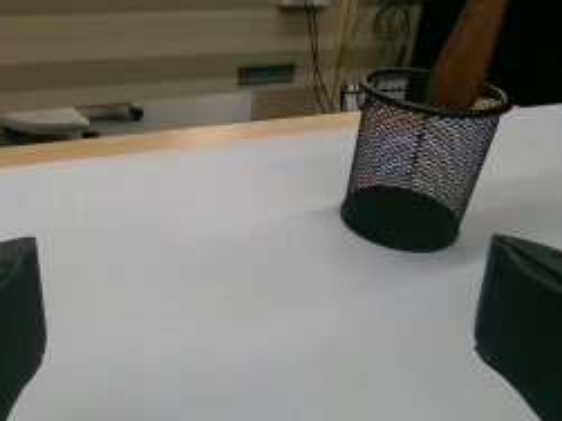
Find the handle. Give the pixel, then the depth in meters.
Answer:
(471, 32), 0.306 meters

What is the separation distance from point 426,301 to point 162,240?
166 millimetres

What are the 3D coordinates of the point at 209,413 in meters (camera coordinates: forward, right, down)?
(0.205, -0.031, 0.088)

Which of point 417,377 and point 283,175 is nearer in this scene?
point 417,377

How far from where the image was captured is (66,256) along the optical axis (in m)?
0.286

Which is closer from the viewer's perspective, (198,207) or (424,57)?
(198,207)

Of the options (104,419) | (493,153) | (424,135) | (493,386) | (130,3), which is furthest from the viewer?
(130,3)

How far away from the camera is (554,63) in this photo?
1188 millimetres

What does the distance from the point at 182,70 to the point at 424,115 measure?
4.281 ft

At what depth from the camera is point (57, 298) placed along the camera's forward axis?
253mm

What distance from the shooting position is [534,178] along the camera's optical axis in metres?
0.466

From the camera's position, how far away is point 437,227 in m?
0.336

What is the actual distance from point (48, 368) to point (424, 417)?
0.171 meters

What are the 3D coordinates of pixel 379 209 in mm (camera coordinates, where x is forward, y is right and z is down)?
(336, 63, 0)

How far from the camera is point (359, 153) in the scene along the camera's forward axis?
34.2cm

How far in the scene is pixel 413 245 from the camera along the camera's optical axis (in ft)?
1.110

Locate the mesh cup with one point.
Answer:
(422,162)

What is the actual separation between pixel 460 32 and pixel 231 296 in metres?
0.207

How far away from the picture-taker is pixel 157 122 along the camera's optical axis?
6.979 feet
